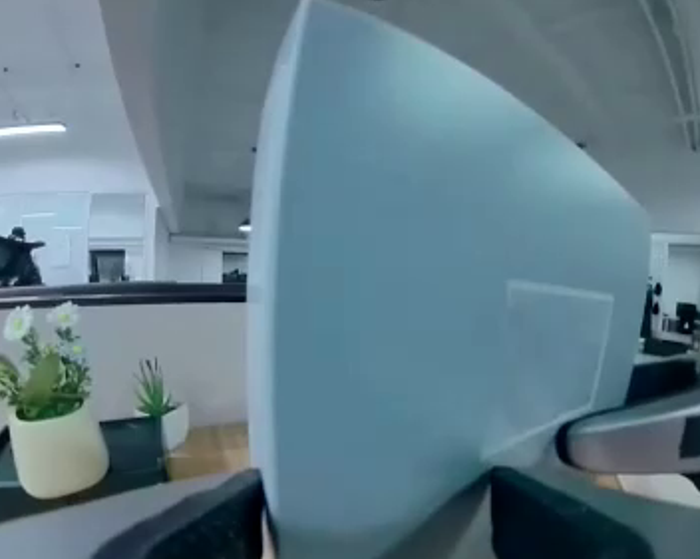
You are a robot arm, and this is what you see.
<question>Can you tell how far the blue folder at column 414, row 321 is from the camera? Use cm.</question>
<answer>6.6 centimeters</answer>
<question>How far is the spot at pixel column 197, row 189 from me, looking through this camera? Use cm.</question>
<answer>473.8 centimeters</answer>
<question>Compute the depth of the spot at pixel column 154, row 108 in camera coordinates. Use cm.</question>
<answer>178.8 centimeters</answer>
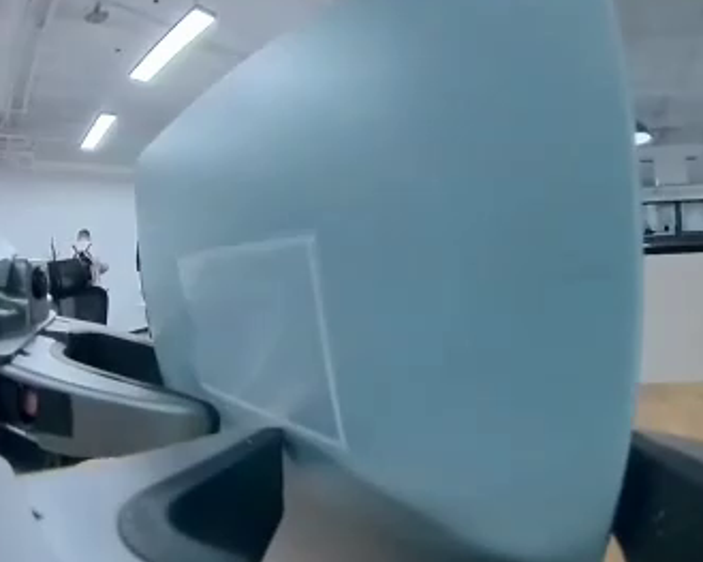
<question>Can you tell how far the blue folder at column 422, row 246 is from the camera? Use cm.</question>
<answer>5.1 centimeters</answer>
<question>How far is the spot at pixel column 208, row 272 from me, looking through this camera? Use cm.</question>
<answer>10.8 centimeters</answer>
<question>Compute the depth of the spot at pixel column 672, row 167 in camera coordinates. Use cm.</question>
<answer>359.7 centimeters</answer>
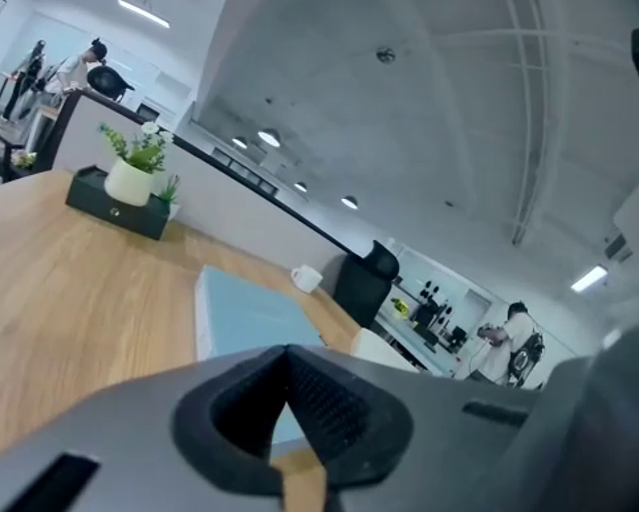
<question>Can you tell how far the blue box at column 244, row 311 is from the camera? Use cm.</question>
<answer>29.8 centimeters</answer>
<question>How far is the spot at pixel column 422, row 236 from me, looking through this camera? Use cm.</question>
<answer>506.3 centimeters</answer>
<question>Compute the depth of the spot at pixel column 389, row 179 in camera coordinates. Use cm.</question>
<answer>483.1 centimeters</answer>
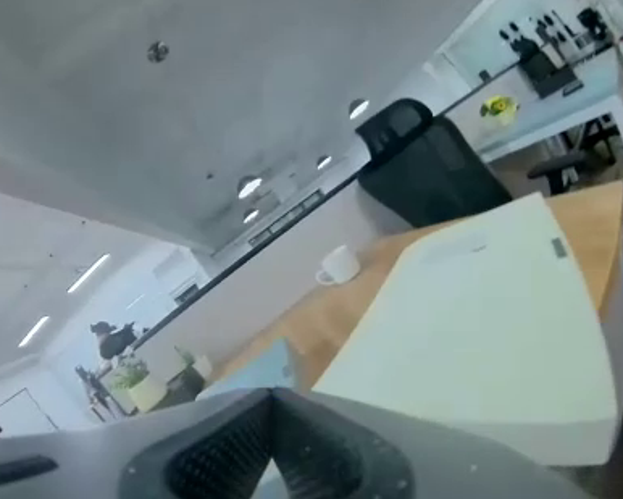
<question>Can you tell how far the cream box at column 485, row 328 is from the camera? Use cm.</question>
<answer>16.4 centimeters</answer>
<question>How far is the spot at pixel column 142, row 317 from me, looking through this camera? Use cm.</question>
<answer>441.5 centimeters</answer>
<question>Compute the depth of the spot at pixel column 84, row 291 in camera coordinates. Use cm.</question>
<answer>377.5 centimeters</answer>
